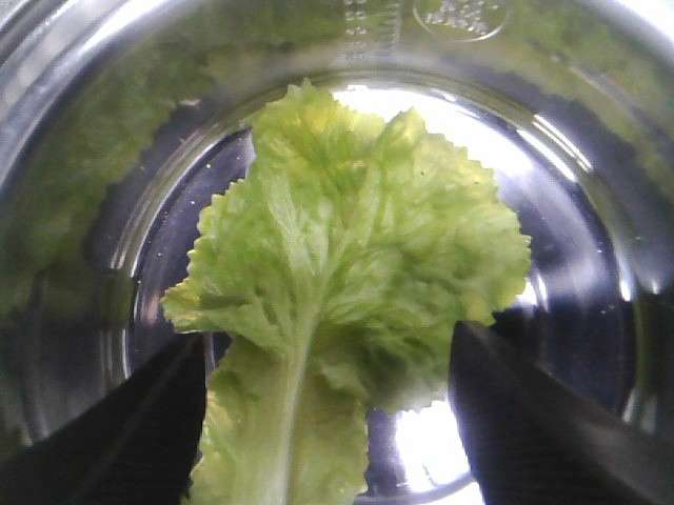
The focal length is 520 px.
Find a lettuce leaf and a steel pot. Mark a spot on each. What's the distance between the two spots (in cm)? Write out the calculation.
Lettuce leaf: pixel (348, 242), depth ≈ 13.1 cm
Steel pot: pixel (632, 158), depth ≈ 13.7 cm
Difference across the image ≈ 7.8 cm
Depth difference = 13.7 − 13.1 = 0.6 cm
Distance = √(difference across the image² + depth difference²) = √(7.8² + 0.6²) = 7.8 cm
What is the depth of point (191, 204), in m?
0.202
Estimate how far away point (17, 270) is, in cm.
13.8
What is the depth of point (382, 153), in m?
0.130
